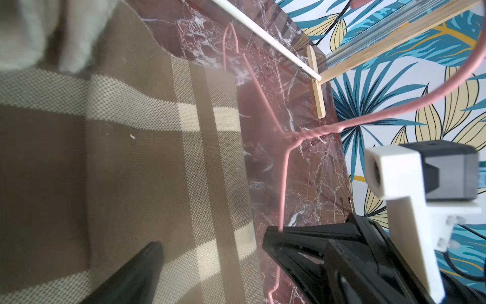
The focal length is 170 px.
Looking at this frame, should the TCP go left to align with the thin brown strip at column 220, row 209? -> Yes
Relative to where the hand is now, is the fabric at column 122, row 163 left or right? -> Left, no doubt.
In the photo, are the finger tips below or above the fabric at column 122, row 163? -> In the photo, the finger tips are below the fabric at column 122, row 163.
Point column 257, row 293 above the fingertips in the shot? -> No.
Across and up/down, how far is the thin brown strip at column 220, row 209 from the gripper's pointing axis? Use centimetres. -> Move the gripper 2.6 cm left and 6.1 cm down.
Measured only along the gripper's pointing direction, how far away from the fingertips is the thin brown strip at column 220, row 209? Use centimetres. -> 8.9 cm forward.
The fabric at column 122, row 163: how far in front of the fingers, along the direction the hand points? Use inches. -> About 2.5 in, forward only.
